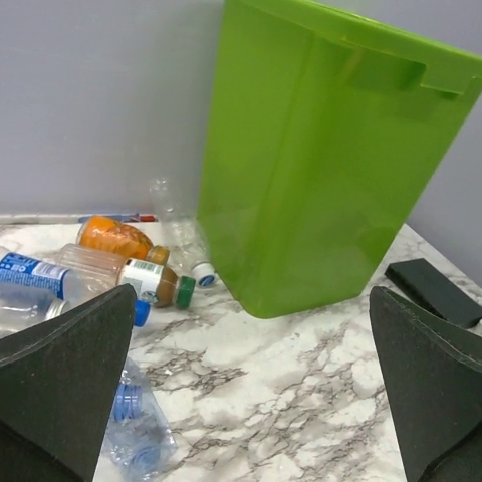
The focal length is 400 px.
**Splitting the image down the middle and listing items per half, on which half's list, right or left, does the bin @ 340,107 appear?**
right

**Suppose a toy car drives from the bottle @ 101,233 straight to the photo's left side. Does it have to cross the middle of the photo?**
no

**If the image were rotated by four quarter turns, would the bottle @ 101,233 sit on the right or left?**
left

